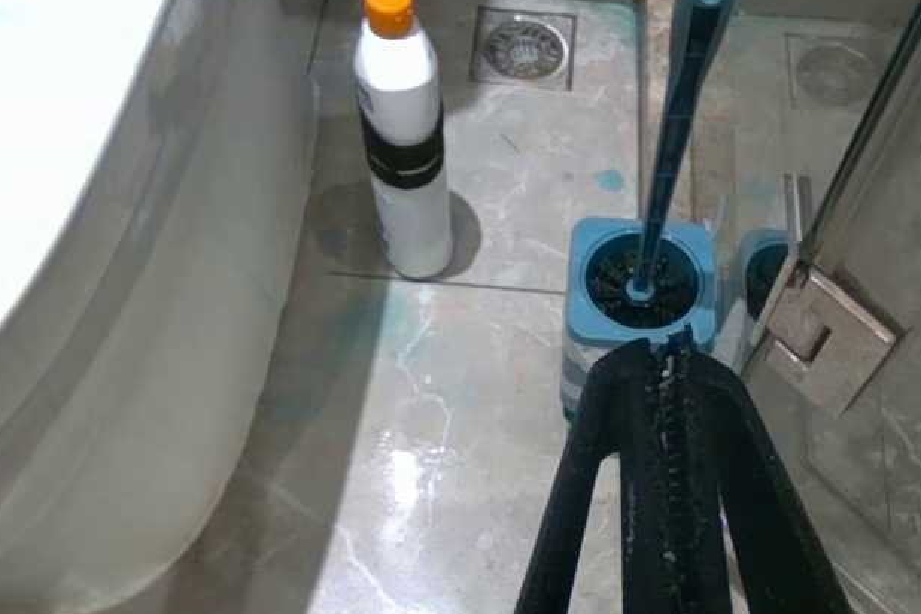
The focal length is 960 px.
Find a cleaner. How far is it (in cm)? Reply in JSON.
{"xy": [401, 130], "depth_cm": 68.1}
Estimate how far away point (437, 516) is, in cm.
75.9
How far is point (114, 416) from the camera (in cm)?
58.2
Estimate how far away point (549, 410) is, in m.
0.804
